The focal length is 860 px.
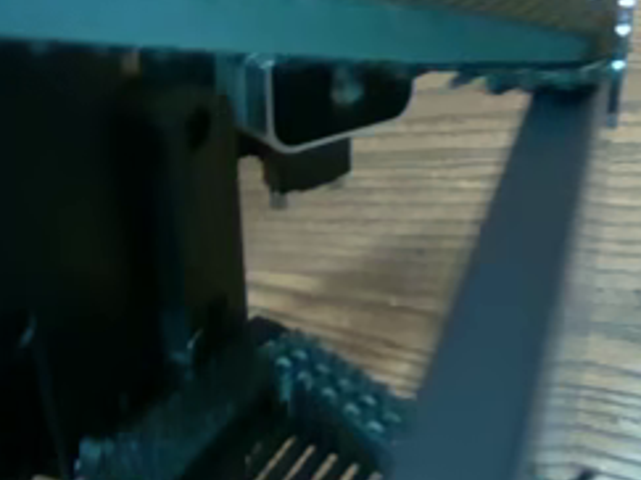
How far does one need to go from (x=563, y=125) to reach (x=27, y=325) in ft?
0.280

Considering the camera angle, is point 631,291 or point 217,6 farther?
point 631,291

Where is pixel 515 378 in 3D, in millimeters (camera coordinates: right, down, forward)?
(15, 11, 64)

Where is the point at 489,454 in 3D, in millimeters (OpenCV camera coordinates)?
(12, 15, 59)

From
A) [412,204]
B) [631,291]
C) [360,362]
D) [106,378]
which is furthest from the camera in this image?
[412,204]

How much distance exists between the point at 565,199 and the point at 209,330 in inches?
4.17

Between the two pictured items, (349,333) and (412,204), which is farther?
(412,204)

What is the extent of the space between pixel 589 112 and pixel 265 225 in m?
0.276

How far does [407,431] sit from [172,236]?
0.100m

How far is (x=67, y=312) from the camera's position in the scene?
14.2 centimetres

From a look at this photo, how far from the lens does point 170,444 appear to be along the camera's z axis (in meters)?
0.156

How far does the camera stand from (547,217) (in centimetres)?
7.6

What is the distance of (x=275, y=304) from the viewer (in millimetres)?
338

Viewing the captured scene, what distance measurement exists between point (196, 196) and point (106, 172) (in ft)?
0.060

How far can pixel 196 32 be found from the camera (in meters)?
0.090

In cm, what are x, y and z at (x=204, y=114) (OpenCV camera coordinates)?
(-1.9, -2.2, 15.4)

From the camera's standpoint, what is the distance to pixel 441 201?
33.8cm

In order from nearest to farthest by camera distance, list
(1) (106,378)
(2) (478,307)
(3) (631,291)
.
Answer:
(2) (478,307), (1) (106,378), (3) (631,291)

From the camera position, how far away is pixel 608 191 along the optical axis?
1.041 feet

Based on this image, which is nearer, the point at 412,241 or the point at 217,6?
the point at 217,6

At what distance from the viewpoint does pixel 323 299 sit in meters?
0.332

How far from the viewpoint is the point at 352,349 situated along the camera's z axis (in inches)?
12.51

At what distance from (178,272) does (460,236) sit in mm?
186
